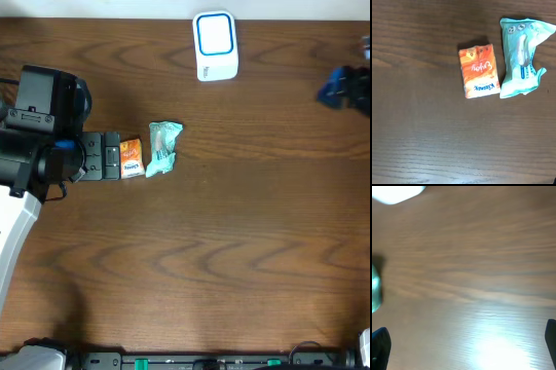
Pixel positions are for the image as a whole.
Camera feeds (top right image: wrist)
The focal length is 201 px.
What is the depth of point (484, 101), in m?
0.327
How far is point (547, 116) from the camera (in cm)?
33.2
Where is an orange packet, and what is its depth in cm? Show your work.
Pixel: (478, 70)
Edge pixels: (475, 46), (483, 95)
Size in pixels = √((483 - 475)² + (95 - 46)²) = 50 px
Physical size ≈ 7.5 cm
Depth = focal length · physical size / size in pixels = 201 · 7.5 / 50 = 30.1 cm
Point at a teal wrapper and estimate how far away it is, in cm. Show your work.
Pixel: (523, 56)
Edge pixels: (528, 18), (528, 93)
Size in pixels = 93 - 18 = 75 px
Physical size ≈ 10.8 cm
Depth = focal length · physical size / size in pixels = 201 · 10.8 / 75 = 28.9 cm
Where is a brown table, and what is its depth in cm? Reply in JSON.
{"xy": [413, 141], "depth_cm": 32.3}
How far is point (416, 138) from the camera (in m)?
0.323
